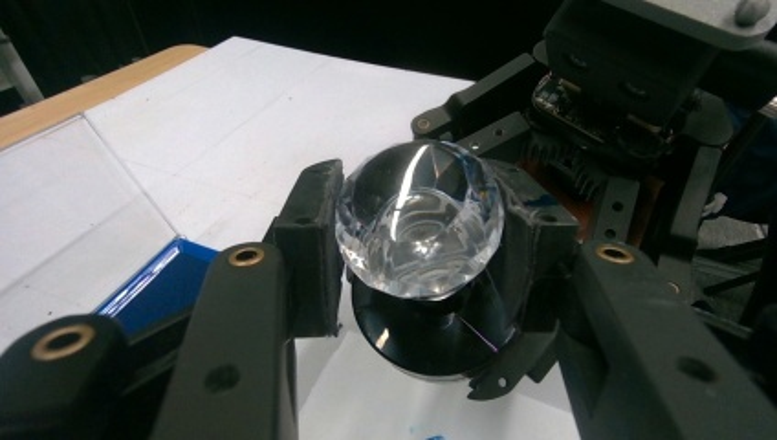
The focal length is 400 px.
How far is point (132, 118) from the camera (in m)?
0.379
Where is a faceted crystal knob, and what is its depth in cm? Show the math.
Location: (418, 202)
Edges: (338, 220), (503, 220)
Apparent size = 503 - 338 = 165 px
Physical size ≈ 3.6 cm
Distance from the camera = focal length * physical size / apparent size = 400 * 3.6 / 165 = 8.7 cm
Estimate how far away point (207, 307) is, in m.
0.062
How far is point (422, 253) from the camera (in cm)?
8.3
